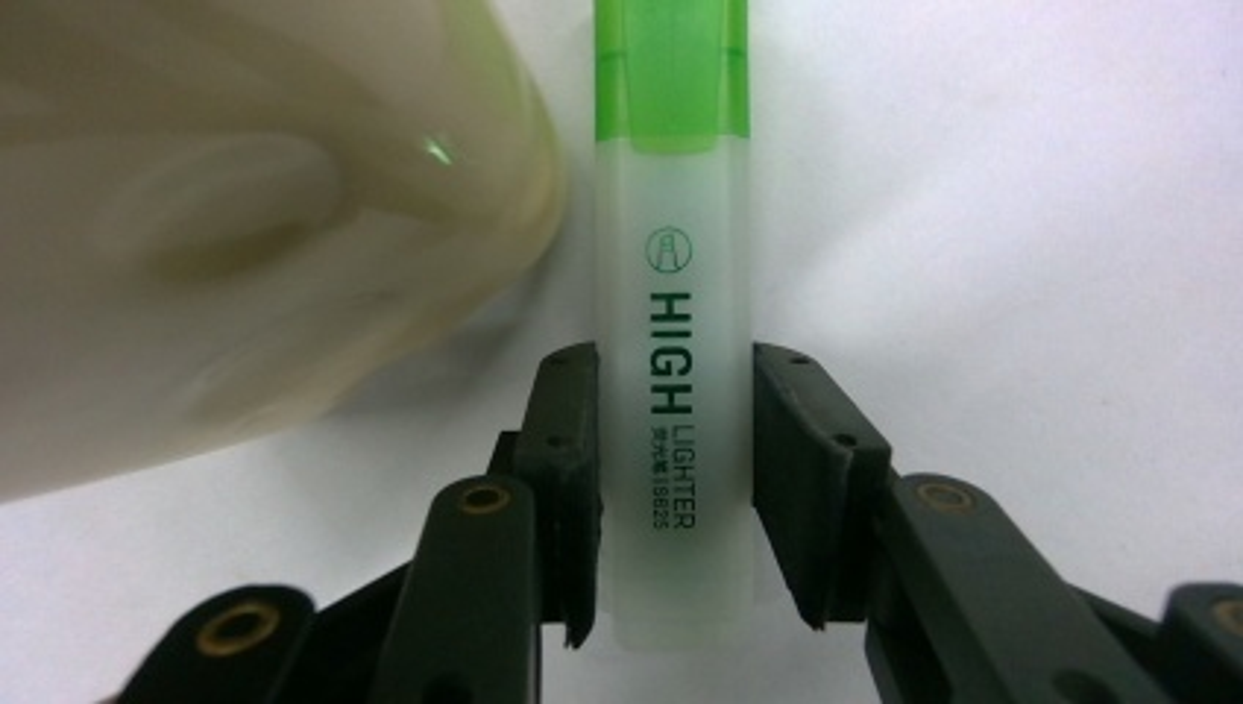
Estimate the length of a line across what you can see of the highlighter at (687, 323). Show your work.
True span ≈ 2.2 cm
Edges: (600, 324), (749, 323)
Span in pixels = √((749 − 600)² + (324 − 323)²) = 149 px
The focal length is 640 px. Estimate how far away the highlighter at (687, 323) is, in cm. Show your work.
Distance = focal length × true span ÷ span in pixels = 640 × 2.2 ÷ 149 = 9.4 cm
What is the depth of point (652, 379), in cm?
9.1
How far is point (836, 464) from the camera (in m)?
0.072
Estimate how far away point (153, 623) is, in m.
0.134
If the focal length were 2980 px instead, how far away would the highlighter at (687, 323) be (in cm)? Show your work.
Distance = focal length × true span ÷ span in pixels = 2980 × 2.2 ÷ 149 = 44.0 cm
